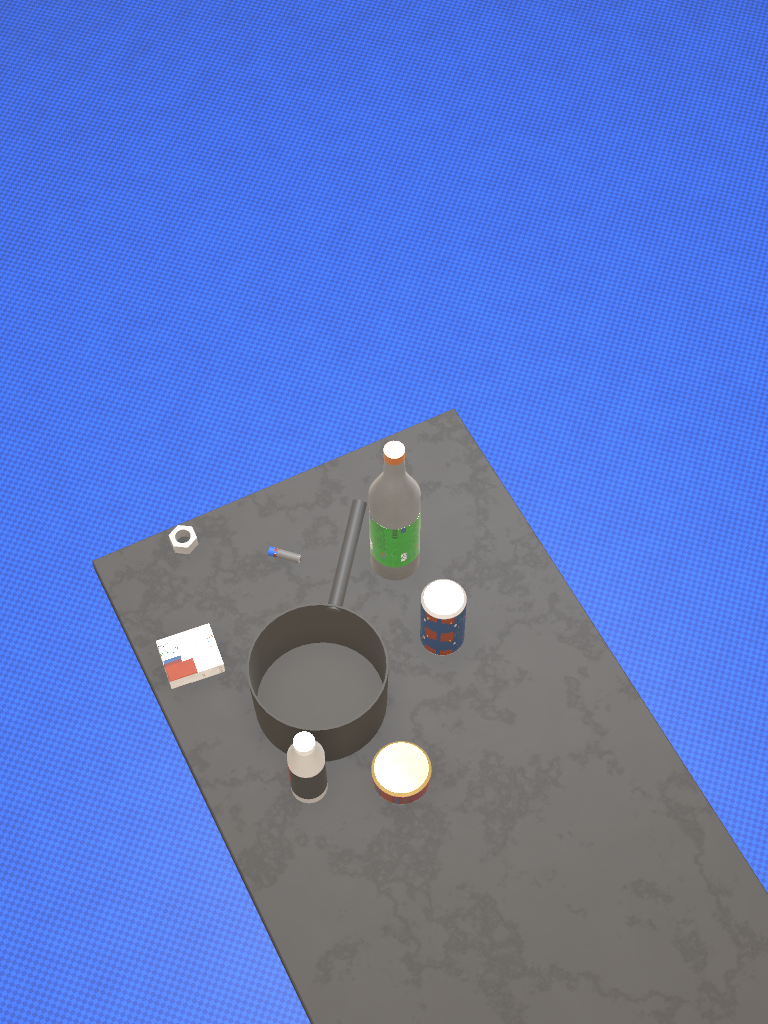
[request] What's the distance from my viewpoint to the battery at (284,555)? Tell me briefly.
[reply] It's roughly 2.58 m from the lens.
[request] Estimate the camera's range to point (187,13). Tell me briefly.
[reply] About 4.28 m.
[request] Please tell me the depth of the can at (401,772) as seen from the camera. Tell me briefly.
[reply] 2.36 m from the camera.
